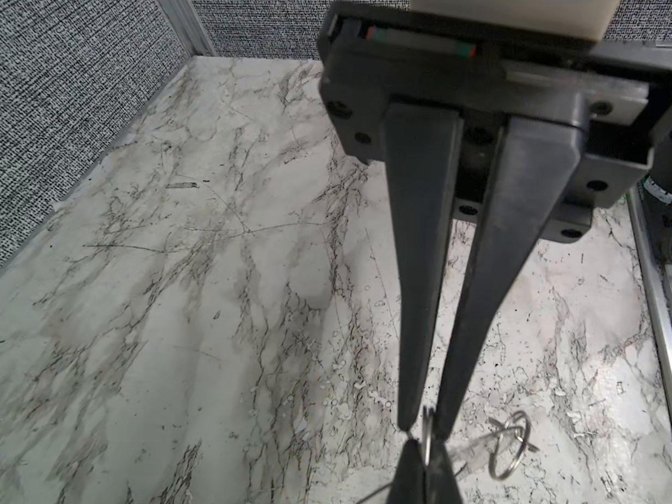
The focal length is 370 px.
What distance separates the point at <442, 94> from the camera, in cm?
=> 9.0cm, roughly.
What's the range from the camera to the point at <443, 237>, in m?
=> I'd estimate 0.090m.
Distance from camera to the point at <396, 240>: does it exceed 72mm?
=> yep
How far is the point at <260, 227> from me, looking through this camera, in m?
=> Roughly 0.463m.
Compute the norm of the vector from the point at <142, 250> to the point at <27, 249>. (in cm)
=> 14.6cm
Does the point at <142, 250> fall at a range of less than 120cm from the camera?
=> yep
